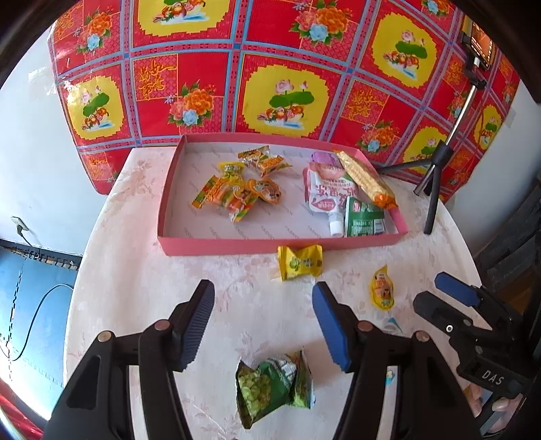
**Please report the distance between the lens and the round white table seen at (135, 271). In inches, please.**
6.4 in from the camera.

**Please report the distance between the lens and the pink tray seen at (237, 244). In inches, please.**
6.8 in from the camera.

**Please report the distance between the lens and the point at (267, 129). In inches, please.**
10.8 in from the camera.

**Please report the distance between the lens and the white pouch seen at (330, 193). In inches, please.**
8.7 in from the camera.

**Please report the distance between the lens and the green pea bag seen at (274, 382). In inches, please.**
4.3 in from the camera.

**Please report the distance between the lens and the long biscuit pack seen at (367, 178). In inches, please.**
8.2 in from the camera.

